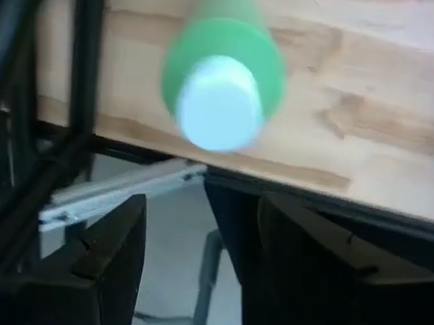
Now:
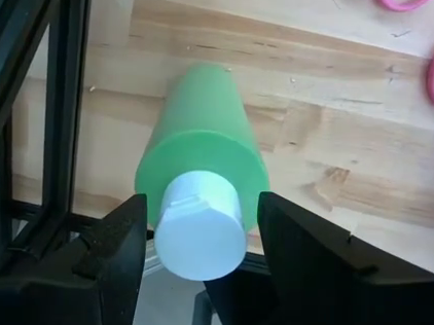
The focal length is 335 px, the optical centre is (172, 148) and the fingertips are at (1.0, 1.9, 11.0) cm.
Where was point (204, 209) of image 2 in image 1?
[225, 81]
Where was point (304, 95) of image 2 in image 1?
[328, 17]
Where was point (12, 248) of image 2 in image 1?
[42, 158]
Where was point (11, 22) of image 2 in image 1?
out of view
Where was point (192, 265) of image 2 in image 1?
[209, 133]
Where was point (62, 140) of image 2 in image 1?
[85, 60]
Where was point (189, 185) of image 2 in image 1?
[213, 68]
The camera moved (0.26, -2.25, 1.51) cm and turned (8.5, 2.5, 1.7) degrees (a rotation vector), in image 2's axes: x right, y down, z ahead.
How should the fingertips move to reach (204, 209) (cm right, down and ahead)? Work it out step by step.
Match in image 1: (225, 81)
Lens distortion: small
Corrected for the turn = (225, 81) rotated by (-8.5, -2.5, -1.7) degrees = (208, 131)
Shift in y = 131 - 209 = -78 px
Pixels from centre = 131 - 148 = -17 px
Depth = (focal length * move down - pixels from centre * move ahead) / shift = (335 * (-2.25) - (-17) * 1.51) / (-78) = (-753.75 - (-25.67)) / (-78) = -728.08 / (-78) = 9.3 cm
Right of the camera = (x - centre x) * depth / focal length = (204 - 172) * 9.3 / 335 = 0.9 cm
Down from the camera = (y - centre y) * depth / focal length = (209 - 148) * 9.3 / 335 = 1.7 cm
From the fingertips = (right, down, depth) - fingertips = (0.9, 1.7, 9.3) - (1.0, 1.9, 11.0) = (-0.1, -0.2, -1.7) cm
If I closed now, would that point be between the fingertips? yes
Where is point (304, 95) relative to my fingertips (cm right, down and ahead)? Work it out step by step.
Match in image 1: (328, 17)
Lens distortion: small
Corrected for the turn = (328, 17) rotated by (-8.5, -2.5, -1.7) degrees = (301, 69)
Shift in y = 69 - 95 = -26 px
Pixels from centre = 69 - 148 = -79 px
Depth = (focal length * move down - pixels from centre * move ahead) / shift = (335 * (-2.25) - (-79) * 1.51) / (-26) = (-753.75 - (-119.29)) / (-26) = -634.46 / (-26) = 24.4 cm
Right of the camera = (x - centre x) * depth / focal length = (304 - 172) * 24.4 / 335 = 9.6 cm
Down from the camera = (y - centre y) * depth / focal length = (95 - 148) * 24.4 / 335 = -3.9 cm
From the fingertips = (right, down, depth) - fingertips = (9.6, -3.9, 24.4) - (1.0, 1.9, 11.0) = (8.6, -5.8, 13.4) cm
If I closed now, would that point be between the fingertips? no
